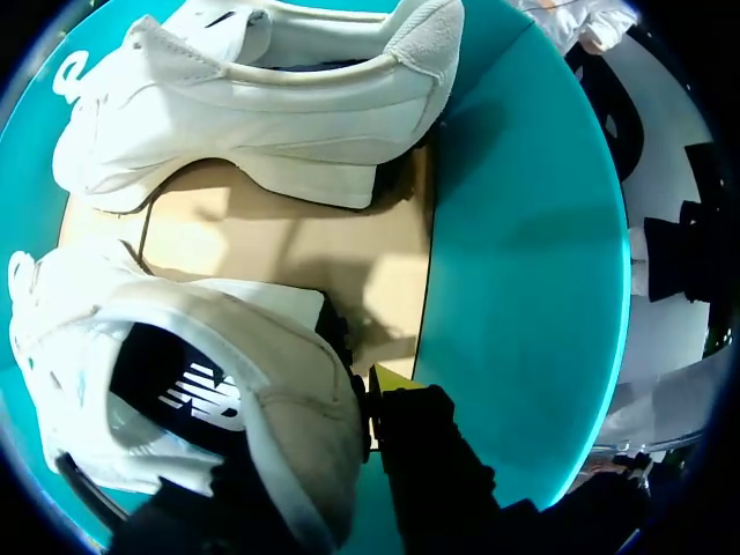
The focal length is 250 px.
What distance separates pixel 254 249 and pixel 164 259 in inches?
2.76

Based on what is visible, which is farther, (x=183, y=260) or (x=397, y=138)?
(x=183, y=260)

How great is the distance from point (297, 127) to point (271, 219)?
7.8cm

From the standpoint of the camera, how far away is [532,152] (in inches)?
3.19

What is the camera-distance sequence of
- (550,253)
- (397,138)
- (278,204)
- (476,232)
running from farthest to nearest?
(278,204), (476,232), (397,138), (550,253)

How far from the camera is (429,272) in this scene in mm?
169

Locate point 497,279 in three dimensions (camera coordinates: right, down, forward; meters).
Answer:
(0.064, 0.001, 0.103)

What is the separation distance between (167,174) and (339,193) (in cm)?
12.6

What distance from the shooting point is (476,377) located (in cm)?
10.3

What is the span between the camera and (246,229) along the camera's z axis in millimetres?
144

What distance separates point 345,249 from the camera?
15.8 centimetres

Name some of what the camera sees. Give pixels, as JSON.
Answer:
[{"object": "shoe", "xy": [219, 383]}]

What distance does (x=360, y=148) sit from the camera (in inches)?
3.95

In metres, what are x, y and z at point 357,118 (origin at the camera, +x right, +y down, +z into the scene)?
(-0.002, -0.061, 0.080)

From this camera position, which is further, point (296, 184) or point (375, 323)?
point (375, 323)

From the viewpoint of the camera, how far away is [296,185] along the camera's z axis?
0.13 metres

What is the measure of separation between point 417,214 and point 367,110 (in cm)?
10.5

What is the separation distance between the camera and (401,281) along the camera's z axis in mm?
166
